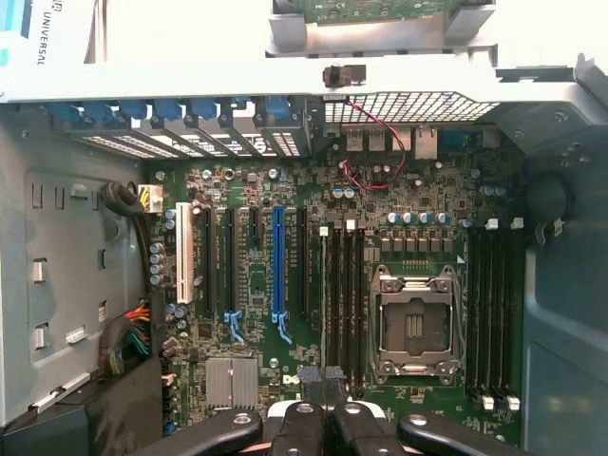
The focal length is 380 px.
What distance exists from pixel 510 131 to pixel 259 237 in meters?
0.21

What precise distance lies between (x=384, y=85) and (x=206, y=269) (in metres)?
0.22

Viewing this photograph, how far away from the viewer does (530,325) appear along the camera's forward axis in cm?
30.9

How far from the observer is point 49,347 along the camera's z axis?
22.5cm

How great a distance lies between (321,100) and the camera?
0.19 m

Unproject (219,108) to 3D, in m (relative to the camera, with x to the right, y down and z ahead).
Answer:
(-0.049, -0.072, 0.218)

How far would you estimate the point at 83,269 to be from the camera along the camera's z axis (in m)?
0.26

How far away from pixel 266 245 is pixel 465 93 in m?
0.20

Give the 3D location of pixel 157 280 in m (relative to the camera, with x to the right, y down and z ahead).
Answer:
(-0.129, 0.043, 0.329)

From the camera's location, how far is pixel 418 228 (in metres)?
0.32

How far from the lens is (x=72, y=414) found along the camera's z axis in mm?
214

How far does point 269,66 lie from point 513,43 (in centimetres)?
26.5

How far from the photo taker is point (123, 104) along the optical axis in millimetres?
209

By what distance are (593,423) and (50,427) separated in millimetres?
328

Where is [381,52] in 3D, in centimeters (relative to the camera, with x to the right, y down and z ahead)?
(7.1, -16.3, 33.6)

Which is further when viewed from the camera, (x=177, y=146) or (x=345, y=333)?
(x=345, y=333)

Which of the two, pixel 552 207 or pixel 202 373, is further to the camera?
pixel 202 373

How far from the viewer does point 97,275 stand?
272 mm

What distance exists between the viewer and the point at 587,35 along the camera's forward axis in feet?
1.05

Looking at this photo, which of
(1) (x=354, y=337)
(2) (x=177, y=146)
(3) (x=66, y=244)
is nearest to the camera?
(3) (x=66, y=244)

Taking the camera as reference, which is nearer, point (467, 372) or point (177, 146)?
point (177, 146)

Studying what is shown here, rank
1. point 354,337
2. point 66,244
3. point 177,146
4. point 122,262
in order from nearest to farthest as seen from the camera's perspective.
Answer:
point 66,244 < point 177,146 < point 122,262 < point 354,337

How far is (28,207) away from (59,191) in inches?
1.10
